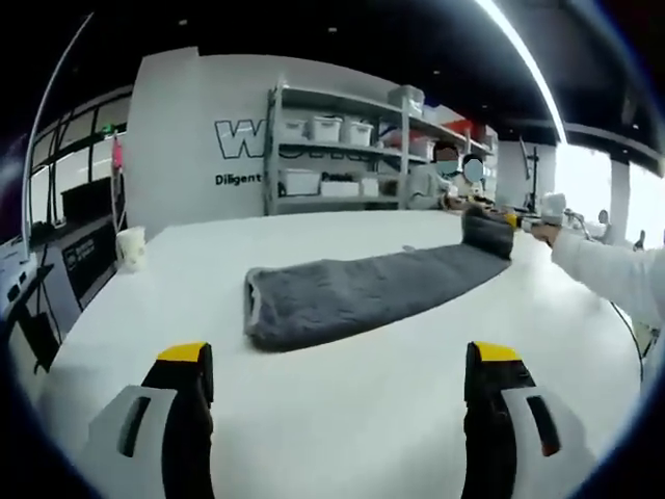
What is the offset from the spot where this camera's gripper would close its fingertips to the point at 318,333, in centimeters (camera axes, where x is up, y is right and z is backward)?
(-3.4, -1.6, -8.7)

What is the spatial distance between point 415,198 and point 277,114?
137.6 cm

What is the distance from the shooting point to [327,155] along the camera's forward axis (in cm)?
263.0

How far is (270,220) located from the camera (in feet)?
2.674

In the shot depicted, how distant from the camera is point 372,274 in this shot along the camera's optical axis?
0.347 meters

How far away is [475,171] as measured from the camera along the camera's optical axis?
1720mm

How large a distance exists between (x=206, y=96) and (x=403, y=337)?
2792 millimetres

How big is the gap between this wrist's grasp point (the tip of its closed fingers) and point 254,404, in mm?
95

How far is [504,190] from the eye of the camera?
4553 mm

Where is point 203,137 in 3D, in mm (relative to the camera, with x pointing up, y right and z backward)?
(1224, -1467, -1860)

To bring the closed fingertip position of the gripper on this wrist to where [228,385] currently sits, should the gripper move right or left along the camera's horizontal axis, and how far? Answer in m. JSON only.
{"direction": "left", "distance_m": 0.091}

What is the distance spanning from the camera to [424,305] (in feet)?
0.900

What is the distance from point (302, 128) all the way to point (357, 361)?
2.227 meters

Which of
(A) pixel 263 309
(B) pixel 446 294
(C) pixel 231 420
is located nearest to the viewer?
(C) pixel 231 420

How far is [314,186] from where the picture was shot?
229.0cm

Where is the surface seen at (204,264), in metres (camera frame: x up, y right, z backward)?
(-0.030, -0.268, -0.387)

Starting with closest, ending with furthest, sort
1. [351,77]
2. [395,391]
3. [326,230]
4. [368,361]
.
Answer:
[395,391]
[368,361]
[326,230]
[351,77]

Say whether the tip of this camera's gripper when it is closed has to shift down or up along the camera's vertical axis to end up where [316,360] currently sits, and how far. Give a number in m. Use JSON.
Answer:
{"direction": "down", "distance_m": 0.054}

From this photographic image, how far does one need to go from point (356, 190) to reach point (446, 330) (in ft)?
8.136

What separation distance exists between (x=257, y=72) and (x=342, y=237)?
261.7cm

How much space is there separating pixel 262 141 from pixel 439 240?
231.8 cm

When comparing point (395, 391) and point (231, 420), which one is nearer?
point (231, 420)

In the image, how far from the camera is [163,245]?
1.613 feet

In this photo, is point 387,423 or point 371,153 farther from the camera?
point 371,153

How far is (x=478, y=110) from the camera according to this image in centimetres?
320.8

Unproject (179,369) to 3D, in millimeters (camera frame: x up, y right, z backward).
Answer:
(-54, -70, -69)
